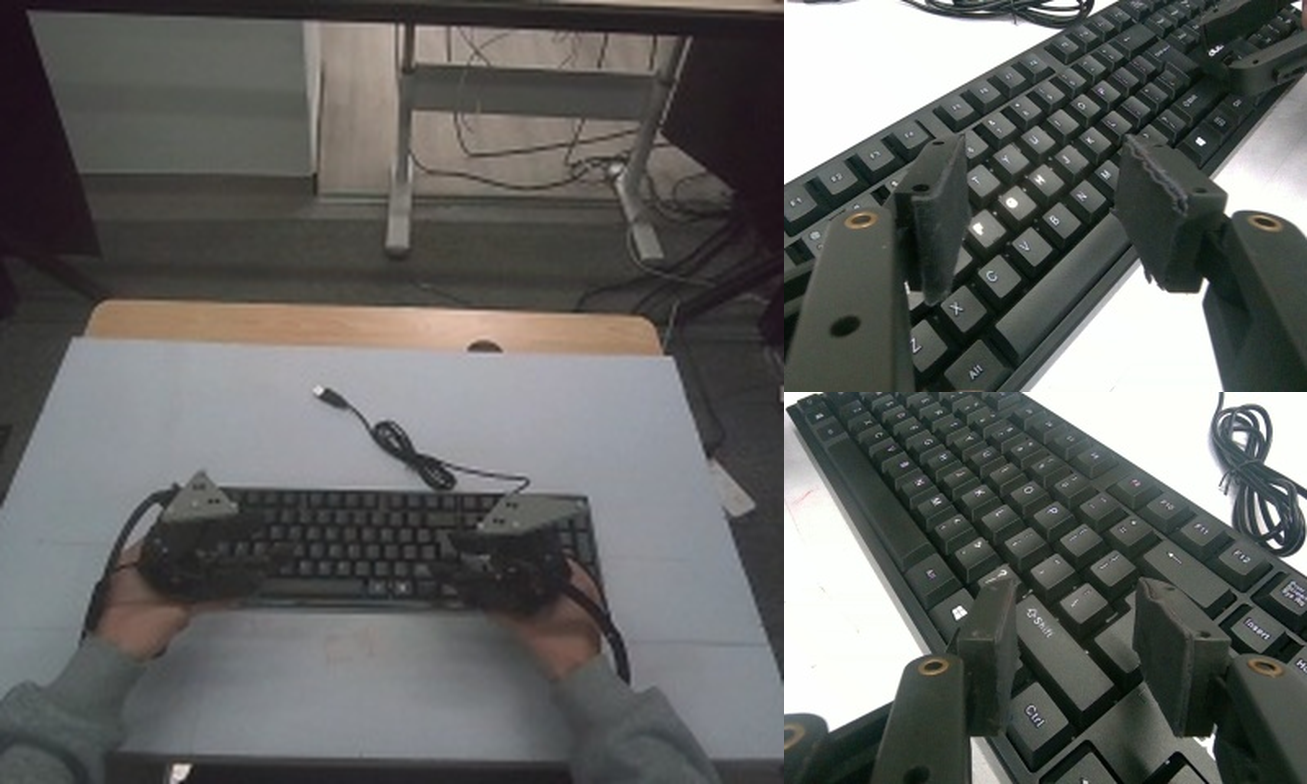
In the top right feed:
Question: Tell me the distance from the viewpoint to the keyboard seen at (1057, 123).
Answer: approximately 0.186 m

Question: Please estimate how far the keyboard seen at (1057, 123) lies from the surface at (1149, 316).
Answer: approximately 0.104 m

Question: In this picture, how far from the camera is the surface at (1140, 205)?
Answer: approximately 0.102 m

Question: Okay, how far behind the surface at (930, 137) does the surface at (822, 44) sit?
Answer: approximately 0.038 m

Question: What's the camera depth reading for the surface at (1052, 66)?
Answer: approximately 0.212 m

